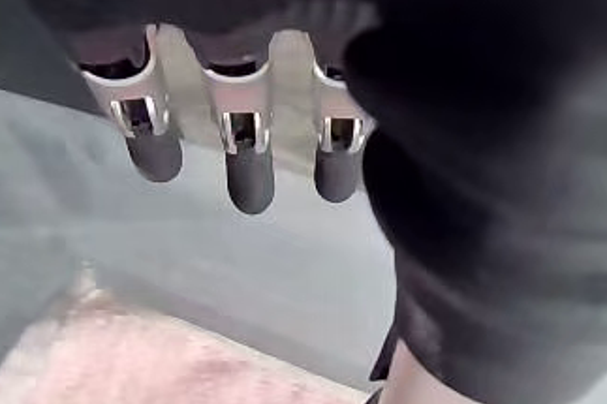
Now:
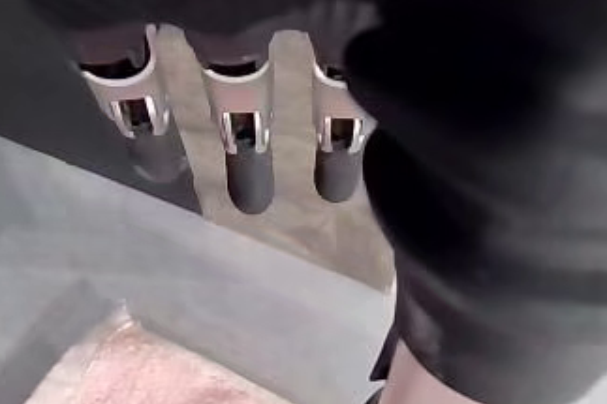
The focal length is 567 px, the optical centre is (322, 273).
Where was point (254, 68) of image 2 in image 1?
on the gripper
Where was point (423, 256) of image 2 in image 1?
on the gripper
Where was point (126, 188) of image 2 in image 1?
[93, 123]
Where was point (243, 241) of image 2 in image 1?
hidden
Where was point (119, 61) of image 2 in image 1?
on the gripper
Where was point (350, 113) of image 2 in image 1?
on the gripper
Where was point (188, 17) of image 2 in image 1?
on the gripper
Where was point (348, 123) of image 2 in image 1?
on the gripper
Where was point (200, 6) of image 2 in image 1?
on the gripper
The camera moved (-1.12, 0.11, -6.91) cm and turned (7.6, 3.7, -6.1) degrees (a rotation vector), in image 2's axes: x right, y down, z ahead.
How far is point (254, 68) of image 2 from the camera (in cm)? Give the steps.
Same point in image 1: it moves with the camera, so can't triangulate
Depth ~ 13.6 cm
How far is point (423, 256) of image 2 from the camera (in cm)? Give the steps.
Same point in image 1: it moves with the camera, so can't triangulate
Depth ~ 7.2 cm
